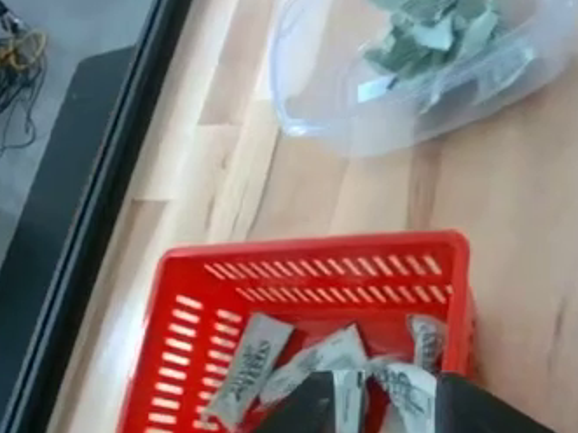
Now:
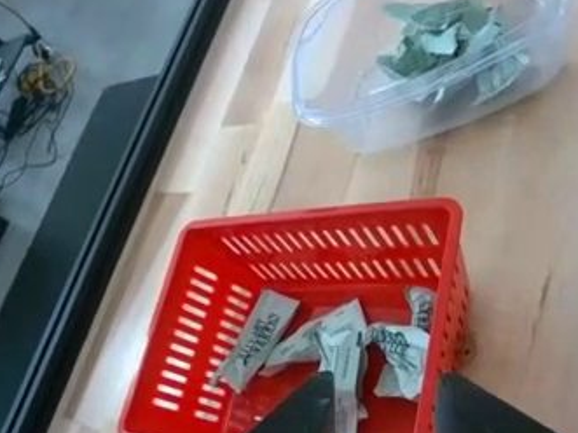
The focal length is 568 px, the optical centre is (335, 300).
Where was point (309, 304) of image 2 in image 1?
[303, 330]
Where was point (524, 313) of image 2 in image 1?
[538, 343]
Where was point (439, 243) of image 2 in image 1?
[442, 274]
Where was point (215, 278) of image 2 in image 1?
[200, 307]
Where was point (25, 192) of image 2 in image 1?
[5, 175]
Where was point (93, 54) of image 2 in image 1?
[66, 23]
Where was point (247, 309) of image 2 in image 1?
[236, 335]
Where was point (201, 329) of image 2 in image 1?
[188, 362]
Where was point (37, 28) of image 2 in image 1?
[3, 0]
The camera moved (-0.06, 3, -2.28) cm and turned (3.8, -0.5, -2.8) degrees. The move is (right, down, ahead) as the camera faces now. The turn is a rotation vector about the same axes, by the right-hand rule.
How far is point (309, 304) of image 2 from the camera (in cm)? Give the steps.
In image 1: (303, 330)
Lens distortion: small
Corrected for the turn = (303, 330) rotated by (-3.8, 0.5, 2.8) degrees = (305, 366)
Disparity in y = 366 - 304 = 62 px
Pixels from centre = 366 - 300 = 66 px
Depth = (focal length * move down - pixels from centre * move ahead) / disparity = (568 * 3 - 66 * (-2.28)) / 62 = (1704 - (-150.48)) / 62 = 1854.48 / 62 = 29.9 cm
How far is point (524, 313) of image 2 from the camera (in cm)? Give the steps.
In image 1: (538, 343)
Lens distortion: small
Corrected for the turn = (538, 343) rotated by (-3.8, 0.5, 2.8) degrees = (542, 391)
Disparity in y = 391 - 313 = 78 px
Pixels from centre = 391 - 300 = 91 px
Depth = (focal length * move down - pixels from centre * move ahead) / disparity = (568 * 3 - 91 * (-2.28)) / 78 = (1704 - (-207.48)) / 78 = 1911.48 / 78 = 24.5 cm
